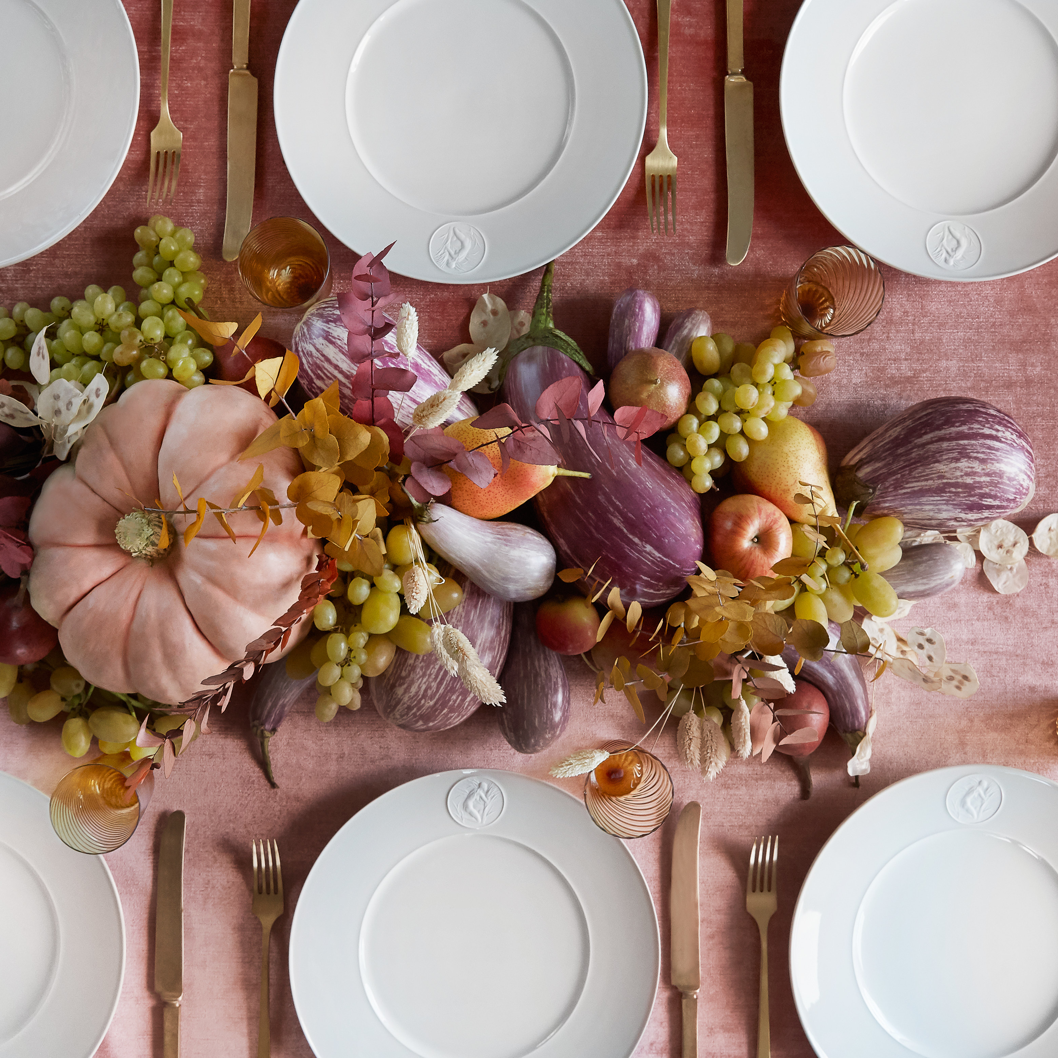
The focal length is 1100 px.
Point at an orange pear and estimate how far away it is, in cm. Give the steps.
Position in the image: (504, 479)
Opposite edges: (443, 466), (587, 476)
Size in the image = √((587 − 443)² + (476 − 466)²) = 144 px
Actual size ≈ 9.7 cm
Distance = focal length × actual size ÷ size in the image = 1100 × 9.7 ÷ 144 = 74.1 cm
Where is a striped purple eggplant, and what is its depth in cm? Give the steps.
Position in the image: (941, 466)
Opposite edges: (835, 478), (1032, 457)
Size in the image = √((1032 − 835)² + (478 − 457)²) = 198 px
Actual size ≈ 14.7 cm
Distance = focal length × actual size ÷ size in the image = 1100 × 14.7 ÷ 198 = 81.7 cm
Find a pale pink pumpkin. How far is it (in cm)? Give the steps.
Position in the image: (191, 578)
Opposite edges: (127, 692), (204, 387)
Size in the image = √((204 − 127)² + (692 − 387)²) = 315 px
Actual size ≈ 21.0 cm
Distance = focal length × actual size ÷ size in the image = 1100 × 21.0 ÷ 315 = 73.3 cm
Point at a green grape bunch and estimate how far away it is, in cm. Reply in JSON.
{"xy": [89, 322], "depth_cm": 82.4}
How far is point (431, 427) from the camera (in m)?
0.65
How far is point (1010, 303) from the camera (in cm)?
88.7
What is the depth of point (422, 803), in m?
0.87
